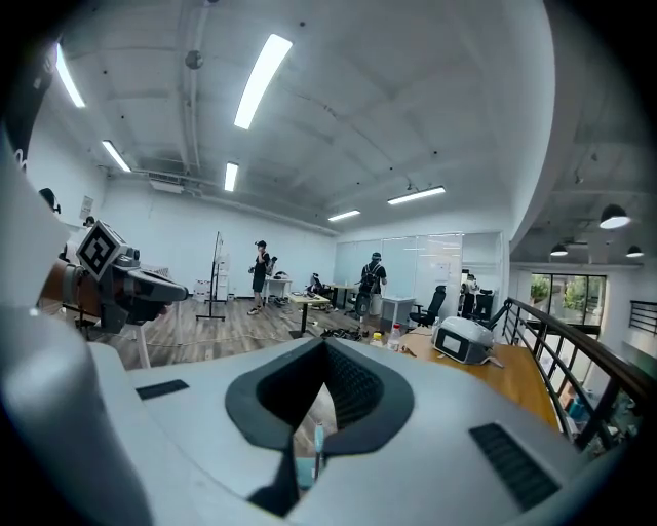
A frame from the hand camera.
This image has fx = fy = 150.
what is distance between the point at 226,218 and the point at 418,299
Use m.
5.88 meters

I want to know how far the point at 226,218 is from the camera. Use m.
4.20 meters

How far from the camera would you say the point at 259,207 is in m?
4.38 meters

What is the range offset of the point at 340,233 behind the point at 418,299 in m?
2.81 meters

If I'm looking through this camera, how far away is the point at 291,280 in m?
5.08 meters

So which is further, the point at 423,296 or the point at 239,274?
the point at 239,274

